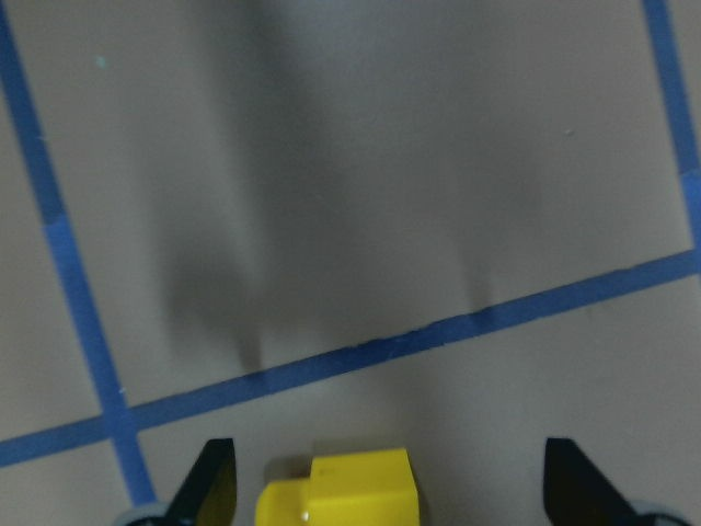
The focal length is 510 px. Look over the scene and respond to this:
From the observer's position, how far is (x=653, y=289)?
182mm

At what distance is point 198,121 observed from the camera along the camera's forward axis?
0.17m

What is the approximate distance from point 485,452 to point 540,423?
0.02 meters

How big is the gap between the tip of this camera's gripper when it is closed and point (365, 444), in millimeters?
27

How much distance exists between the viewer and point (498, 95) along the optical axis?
0.561ft

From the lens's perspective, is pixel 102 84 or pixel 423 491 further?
pixel 423 491

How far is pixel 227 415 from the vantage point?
0.593ft

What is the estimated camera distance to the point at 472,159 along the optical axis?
17.4 cm

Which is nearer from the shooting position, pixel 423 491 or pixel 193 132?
pixel 193 132

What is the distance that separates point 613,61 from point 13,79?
0.20m

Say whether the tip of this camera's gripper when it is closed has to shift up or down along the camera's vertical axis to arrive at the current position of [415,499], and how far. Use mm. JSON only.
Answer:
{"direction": "down", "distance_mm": 21}

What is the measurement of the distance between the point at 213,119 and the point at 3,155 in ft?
0.23

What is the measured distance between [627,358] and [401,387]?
0.273 feet

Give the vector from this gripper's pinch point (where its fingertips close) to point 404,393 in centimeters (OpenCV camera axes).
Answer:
(0.6, -1.1, 2.2)

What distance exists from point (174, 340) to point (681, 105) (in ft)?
0.64

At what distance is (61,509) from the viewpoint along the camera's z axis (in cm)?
18.1

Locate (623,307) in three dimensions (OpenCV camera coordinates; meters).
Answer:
(0.097, 0.015, 0.183)

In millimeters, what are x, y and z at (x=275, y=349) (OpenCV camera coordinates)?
(-27, 29, 178)

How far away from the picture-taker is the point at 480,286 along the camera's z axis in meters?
0.18

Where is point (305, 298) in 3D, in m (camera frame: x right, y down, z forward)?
(-0.017, 0.012, 0.177)

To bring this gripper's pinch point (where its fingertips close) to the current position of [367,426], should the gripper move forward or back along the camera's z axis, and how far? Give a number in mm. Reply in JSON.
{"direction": "forward", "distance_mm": 23}

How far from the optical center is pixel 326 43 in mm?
167

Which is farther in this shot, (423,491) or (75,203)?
(423,491)

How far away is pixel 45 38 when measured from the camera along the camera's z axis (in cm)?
16.4

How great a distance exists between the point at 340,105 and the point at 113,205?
0.271ft
